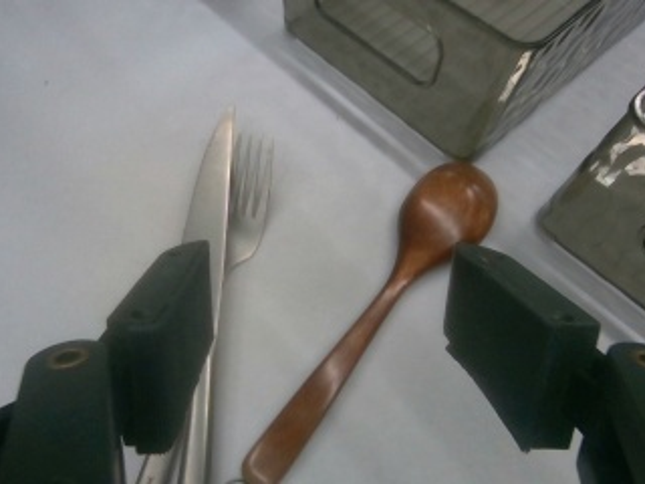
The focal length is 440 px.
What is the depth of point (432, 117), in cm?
22.2
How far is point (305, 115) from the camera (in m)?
0.250
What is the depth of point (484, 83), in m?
0.184
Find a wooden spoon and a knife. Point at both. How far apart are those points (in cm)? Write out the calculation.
Wooden spoon: at (448, 208), depth ≈ 20.4 cm
Knife: at (206, 226), depth ≈ 20.2 cm
Offset across the image ≈ 11.2 cm
Depth offset = 20.4 - 20.2 = 0.2 cm
Distance = √(offset across the image² + depth offset²) = √(11.2² + 0.2²) = 11.2 cm
